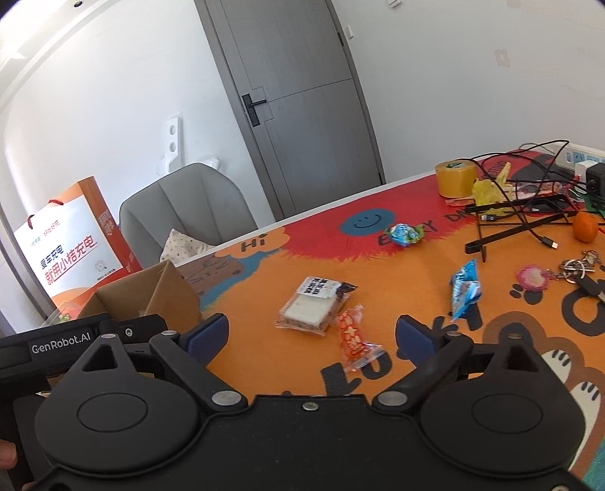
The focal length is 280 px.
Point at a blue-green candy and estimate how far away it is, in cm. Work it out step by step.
Position in the image: (405, 234)
Edge pixels: (388, 235), (424, 235)
Size in the image = 424 - 388 = 36 px
Real size: about 4.9 cm
Depth = focal length * real size / size in the image = 280 * 4.9 / 36 = 38.1 cm
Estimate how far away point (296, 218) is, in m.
0.579
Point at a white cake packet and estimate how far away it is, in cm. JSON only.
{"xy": [314, 306], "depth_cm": 29.6}
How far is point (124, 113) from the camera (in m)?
1.496
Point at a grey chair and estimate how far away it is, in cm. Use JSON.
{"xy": [189, 212], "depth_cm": 95.3}
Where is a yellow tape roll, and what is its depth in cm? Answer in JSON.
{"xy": [454, 178], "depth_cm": 42.5}
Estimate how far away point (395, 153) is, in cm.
165.8
